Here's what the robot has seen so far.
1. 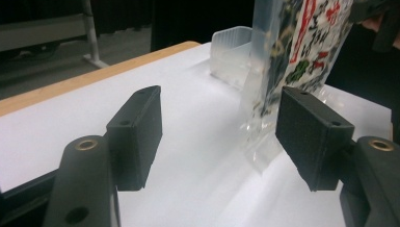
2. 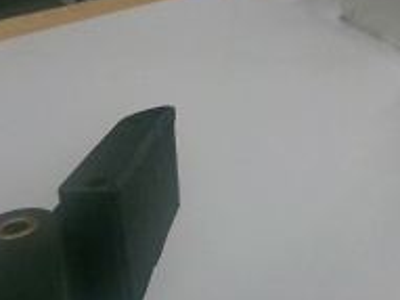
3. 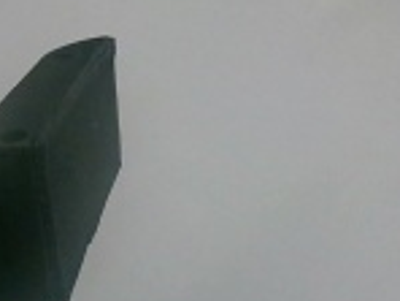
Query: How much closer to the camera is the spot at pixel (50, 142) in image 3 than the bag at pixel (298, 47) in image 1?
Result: 13.2 centimetres
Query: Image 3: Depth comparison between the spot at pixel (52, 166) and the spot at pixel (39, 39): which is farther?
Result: The spot at pixel (39, 39)
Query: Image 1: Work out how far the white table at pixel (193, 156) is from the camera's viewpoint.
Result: 32.1 centimetres
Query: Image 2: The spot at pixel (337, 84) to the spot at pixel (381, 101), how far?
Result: 3.9 centimetres
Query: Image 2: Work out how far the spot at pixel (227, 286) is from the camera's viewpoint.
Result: 21.5 centimetres
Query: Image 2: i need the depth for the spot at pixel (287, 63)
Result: 39.1 centimetres
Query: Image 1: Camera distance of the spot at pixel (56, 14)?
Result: 155.2 centimetres
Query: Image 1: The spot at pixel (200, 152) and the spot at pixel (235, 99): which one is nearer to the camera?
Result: The spot at pixel (200, 152)
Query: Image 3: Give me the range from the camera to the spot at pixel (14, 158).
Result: 7.5 centimetres
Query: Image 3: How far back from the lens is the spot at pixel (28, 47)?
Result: 30.5 centimetres
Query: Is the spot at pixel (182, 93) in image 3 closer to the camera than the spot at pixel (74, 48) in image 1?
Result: Yes
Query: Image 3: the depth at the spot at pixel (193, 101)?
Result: 28.7 centimetres
